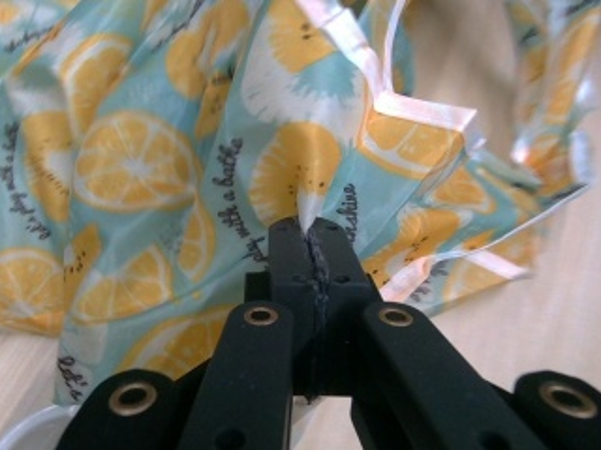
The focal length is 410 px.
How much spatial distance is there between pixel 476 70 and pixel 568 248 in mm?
126

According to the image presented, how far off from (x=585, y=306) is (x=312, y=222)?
0.582ft

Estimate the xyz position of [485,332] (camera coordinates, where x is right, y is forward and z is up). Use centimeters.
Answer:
(8.7, 20.0, -5.1)

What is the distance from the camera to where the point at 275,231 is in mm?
103

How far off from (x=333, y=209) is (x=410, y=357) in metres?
0.066

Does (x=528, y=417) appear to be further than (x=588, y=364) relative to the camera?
No

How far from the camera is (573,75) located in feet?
0.730

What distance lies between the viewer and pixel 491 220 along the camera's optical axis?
20.8cm

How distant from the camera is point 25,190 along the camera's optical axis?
18.0 centimetres

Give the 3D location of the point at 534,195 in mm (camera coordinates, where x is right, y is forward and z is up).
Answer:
(122, 224, 15)

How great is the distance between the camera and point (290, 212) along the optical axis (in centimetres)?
11.7

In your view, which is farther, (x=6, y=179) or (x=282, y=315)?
(x=6, y=179)

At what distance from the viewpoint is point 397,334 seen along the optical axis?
0.069 meters

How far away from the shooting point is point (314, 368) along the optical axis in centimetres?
8.3

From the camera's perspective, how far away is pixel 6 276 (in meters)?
0.168

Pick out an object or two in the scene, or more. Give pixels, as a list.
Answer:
- bag (132,169)

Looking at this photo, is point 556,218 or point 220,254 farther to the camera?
point 556,218

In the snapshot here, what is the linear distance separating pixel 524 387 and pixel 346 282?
0.034 metres
